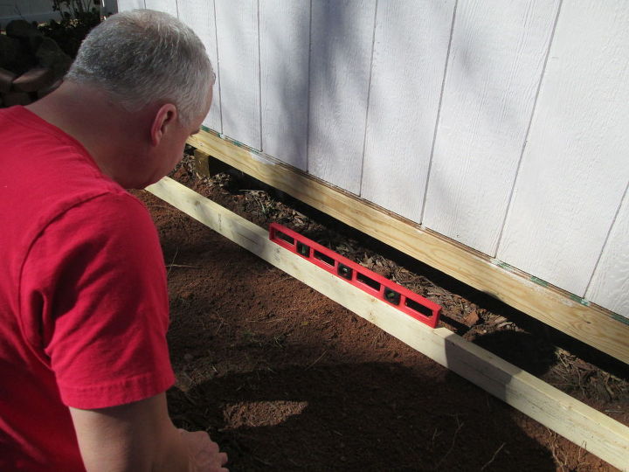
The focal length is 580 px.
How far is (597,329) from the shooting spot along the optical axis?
237 centimetres

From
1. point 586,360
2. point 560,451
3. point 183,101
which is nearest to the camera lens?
point 183,101

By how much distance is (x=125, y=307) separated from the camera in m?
0.95

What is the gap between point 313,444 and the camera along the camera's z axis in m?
2.28

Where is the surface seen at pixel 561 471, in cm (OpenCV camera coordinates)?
(94, 89, 219)

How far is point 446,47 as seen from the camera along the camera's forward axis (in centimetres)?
240

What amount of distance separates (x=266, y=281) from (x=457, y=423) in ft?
4.23

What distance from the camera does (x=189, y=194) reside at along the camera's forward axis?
12.0 feet

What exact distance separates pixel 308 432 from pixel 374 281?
3.86 ft

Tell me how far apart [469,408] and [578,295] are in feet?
2.14

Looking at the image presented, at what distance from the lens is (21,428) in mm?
1209

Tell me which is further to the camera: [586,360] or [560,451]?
[586,360]

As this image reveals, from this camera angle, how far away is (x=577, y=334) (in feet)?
8.06

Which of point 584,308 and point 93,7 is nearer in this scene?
point 584,308

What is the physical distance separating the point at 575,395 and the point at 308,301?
1.33 m

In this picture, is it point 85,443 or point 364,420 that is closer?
point 85,443

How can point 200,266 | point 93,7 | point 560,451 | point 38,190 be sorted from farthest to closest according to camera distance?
1. point 93,7
2. point 200,266
3. point 560,451
4. point 38,190

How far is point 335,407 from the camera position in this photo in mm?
2424

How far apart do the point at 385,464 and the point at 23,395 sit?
1.45 meters

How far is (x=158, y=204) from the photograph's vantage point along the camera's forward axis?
388cm

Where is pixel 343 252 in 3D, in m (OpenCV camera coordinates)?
(0.18, 0.10, 3.48)

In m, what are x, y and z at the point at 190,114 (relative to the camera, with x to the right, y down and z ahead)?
(-0.27, -0.26, 1.25)

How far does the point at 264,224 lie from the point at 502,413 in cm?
193
